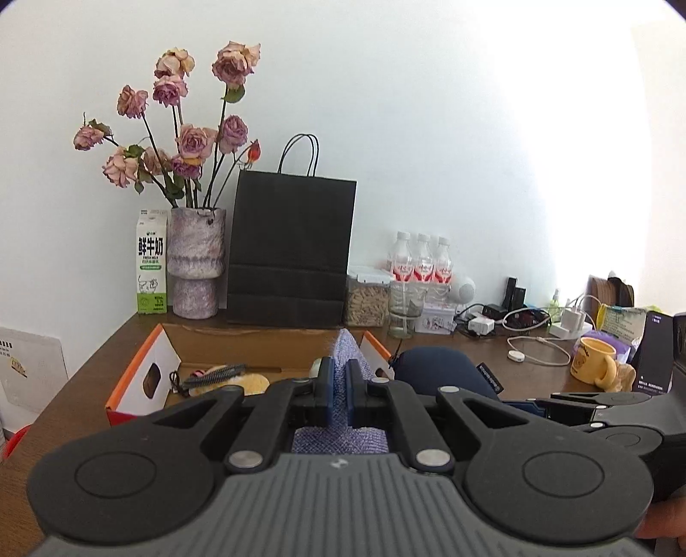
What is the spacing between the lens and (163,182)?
57.9cm

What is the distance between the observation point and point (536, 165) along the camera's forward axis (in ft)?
2.789

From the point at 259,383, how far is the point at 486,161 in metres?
0.843

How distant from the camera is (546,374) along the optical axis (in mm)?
549

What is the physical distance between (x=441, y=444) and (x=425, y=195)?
2.675 ft

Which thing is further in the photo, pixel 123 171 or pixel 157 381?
pixel 123 171

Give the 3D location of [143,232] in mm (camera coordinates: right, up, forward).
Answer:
(-427, 118, 593)

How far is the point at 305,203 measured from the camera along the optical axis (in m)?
0.649

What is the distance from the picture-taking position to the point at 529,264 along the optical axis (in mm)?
926

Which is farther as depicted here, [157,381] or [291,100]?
[291,100]

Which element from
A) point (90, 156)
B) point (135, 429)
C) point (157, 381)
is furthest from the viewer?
point (90, 156)

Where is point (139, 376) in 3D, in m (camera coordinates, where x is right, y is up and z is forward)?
(-0.230, -0.103, 0.303)

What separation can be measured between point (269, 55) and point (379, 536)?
0.878 metres

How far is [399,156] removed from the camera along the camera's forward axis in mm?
764

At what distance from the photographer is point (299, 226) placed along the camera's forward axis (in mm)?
655

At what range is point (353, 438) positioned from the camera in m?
0.125

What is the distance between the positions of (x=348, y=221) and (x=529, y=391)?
0.493 meters

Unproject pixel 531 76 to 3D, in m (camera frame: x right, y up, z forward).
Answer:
(0.657, 0.723, 0.774)

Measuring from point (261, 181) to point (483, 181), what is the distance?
616 millimetres

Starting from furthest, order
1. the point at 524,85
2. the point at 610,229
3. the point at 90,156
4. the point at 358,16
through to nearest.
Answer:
the point at 610,229
the point at 524,85
the point at 358,16
the point at 90,156

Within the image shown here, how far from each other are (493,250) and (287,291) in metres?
0.622

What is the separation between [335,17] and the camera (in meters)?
0.633
